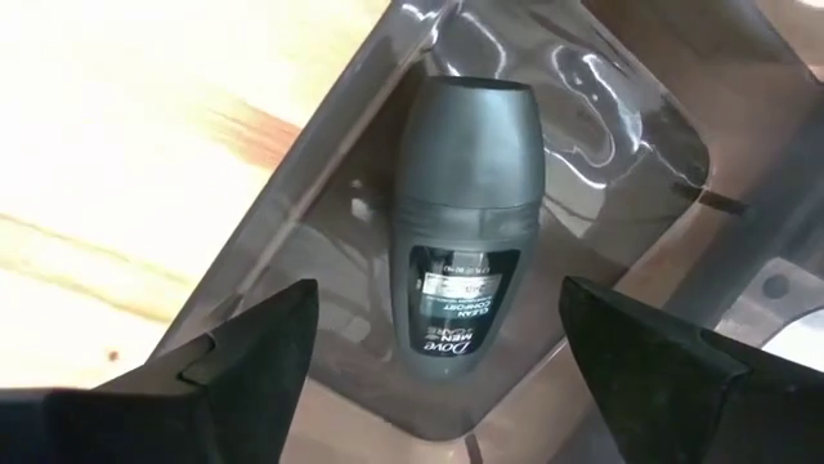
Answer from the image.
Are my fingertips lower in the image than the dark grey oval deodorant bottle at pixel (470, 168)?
Yes

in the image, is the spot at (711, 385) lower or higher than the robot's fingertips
Lower

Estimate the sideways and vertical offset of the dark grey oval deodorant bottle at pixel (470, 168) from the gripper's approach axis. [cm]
Right: 0.5cm and up: 3.2cm

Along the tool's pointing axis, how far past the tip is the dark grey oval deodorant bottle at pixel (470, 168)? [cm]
1.4cm

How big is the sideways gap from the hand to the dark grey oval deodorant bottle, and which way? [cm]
Right: 0.5cm

